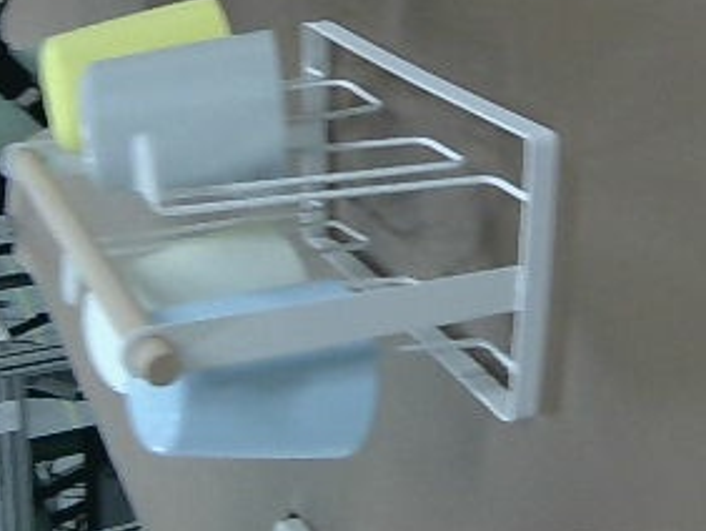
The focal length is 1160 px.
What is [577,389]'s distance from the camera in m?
0.581

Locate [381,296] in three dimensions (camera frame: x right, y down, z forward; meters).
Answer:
(0.014, 0.014, 0.545)

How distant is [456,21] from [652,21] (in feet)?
0.523

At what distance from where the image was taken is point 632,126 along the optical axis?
506 millimetres

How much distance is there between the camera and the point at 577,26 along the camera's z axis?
0.530 metres

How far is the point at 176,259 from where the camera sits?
56.2 cm

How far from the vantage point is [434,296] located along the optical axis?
554 mm

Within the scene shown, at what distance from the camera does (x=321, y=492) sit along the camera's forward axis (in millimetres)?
907

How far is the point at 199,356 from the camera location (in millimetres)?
500

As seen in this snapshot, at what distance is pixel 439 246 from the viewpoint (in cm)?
66.8

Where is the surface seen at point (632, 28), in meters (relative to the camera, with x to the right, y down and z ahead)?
(0.123, -0.104, 0.495)

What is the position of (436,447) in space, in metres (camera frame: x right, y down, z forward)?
(0.052, 0.110, 0.724)

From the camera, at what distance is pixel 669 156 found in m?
0.488
